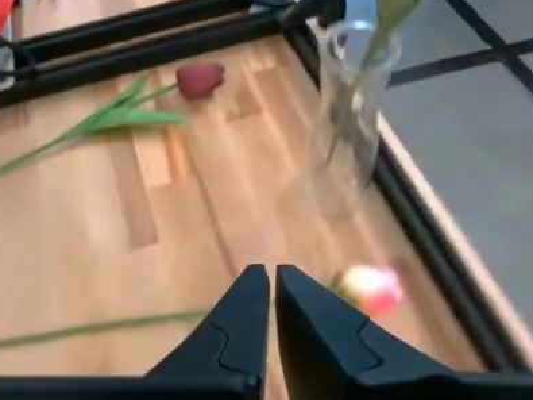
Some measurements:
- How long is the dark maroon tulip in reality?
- 4.7 cm
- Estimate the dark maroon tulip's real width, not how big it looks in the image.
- 3.3 cm
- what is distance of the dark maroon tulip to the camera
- 42.9 cm
